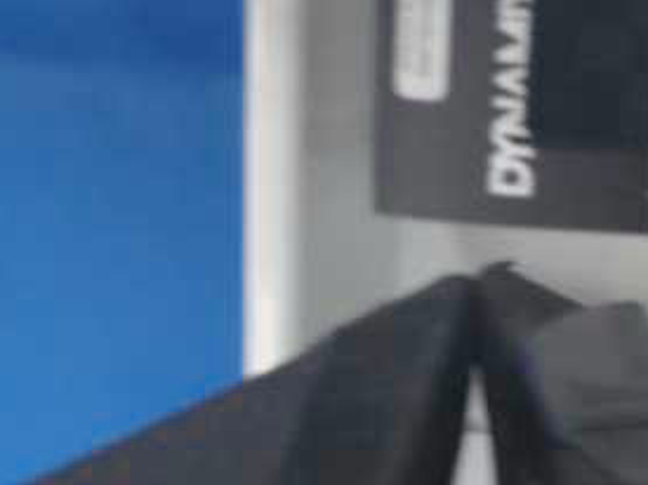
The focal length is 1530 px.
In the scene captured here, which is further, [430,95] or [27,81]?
[27,81]

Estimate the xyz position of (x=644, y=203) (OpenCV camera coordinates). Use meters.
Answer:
(0.051, -0.006, 0.240)

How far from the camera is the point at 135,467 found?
95 millimetres

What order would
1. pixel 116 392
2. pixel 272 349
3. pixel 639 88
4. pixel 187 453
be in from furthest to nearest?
pixel 116 392 > pixel 272 349 > pixel 639 88 > pixel 187 453

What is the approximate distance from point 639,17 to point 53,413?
16.4cm

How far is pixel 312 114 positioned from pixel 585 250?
6.7 cm

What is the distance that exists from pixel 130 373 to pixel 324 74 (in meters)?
0.093

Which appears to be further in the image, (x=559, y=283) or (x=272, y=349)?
(x=559, y=283)

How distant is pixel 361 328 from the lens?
13.2cm

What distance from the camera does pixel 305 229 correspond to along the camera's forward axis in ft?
0.891

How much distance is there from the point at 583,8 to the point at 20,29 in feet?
0.411

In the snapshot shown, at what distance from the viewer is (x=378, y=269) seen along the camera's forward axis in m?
0.302

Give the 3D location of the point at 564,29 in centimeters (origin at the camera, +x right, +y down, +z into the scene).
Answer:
(3.7, -3.3, 23.4)

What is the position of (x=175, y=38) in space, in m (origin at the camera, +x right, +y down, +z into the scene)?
(-0.029, -0.040, 0.303)

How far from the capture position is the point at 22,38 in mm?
309

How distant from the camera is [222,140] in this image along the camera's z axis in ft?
1.009

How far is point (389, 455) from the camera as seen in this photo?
10.0 cm

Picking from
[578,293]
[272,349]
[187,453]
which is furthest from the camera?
[578,293]

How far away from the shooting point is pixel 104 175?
31.5 cm

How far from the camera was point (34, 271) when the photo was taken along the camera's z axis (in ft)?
1.064

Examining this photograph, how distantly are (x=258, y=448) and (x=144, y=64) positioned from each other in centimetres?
21.6

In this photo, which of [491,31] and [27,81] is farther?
[27,81]

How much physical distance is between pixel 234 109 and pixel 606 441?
0.214 metres
